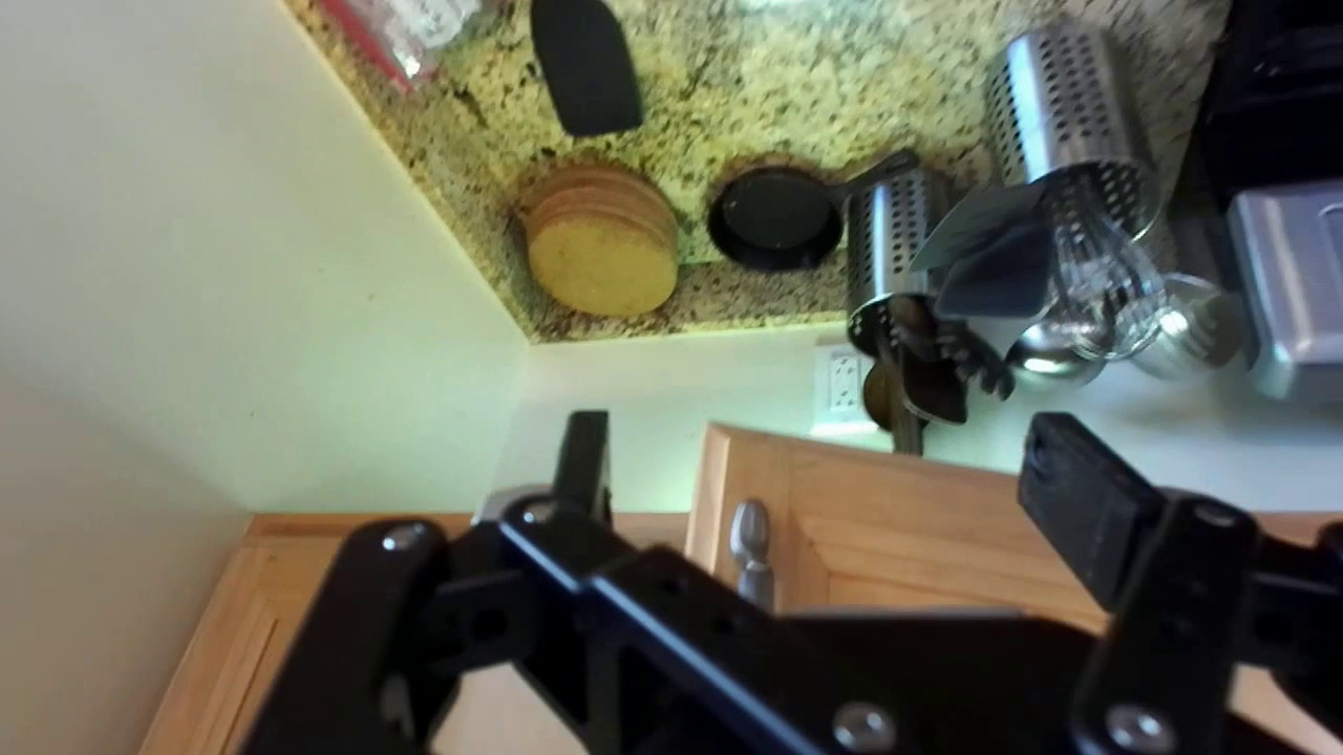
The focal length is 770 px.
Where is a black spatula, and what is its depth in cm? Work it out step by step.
Position in the image: (599, 87)
Edges: (543, 75), (627, 52)
Size in pixels = √((627 − 543)² + (75 − 52)²) = 87 px
Physical size ≈ 9.1 cm
Depth = focal length × physical size / size in pixels = 770 × 9.1 / 87 = 80.5 cm
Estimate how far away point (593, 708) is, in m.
0.101
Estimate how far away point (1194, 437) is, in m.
0.722
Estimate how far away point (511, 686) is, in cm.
44.3
